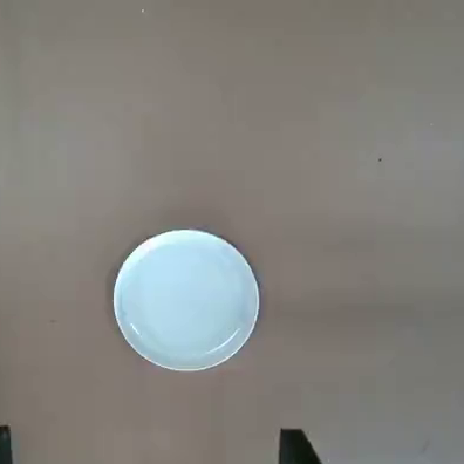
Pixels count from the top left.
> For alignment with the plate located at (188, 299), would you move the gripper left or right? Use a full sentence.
To bring the tool in line with the plate located at (188, 299), nudge it right.
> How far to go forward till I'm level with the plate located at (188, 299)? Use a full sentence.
In the pointing direction, the distance still to close between the jaws and the plate located at (188, 299) is 17.1 inches.
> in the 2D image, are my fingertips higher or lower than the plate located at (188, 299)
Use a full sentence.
The fingertips are lower in the 2D image.
